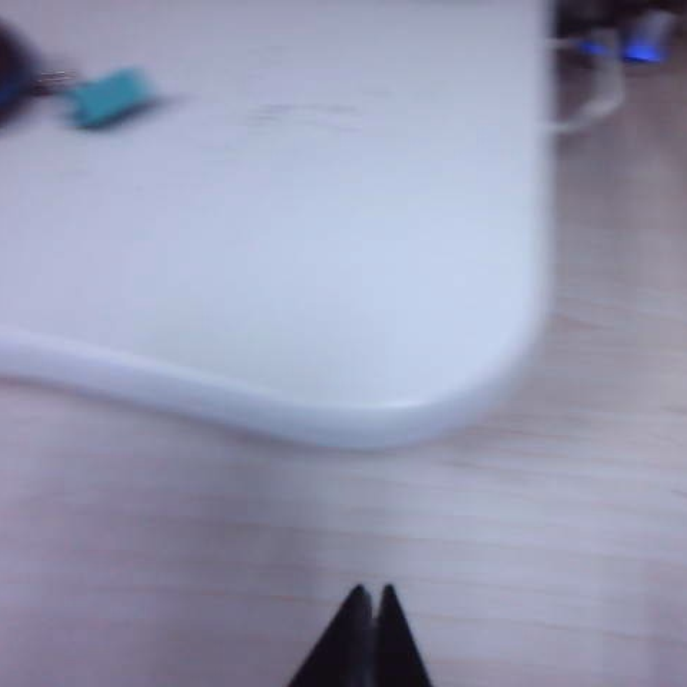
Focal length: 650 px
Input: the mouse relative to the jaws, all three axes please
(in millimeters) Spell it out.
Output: One hundred forty-three millimetres left, then forty-seven millimetres up, then one hundred seventy-two millimetres forward.
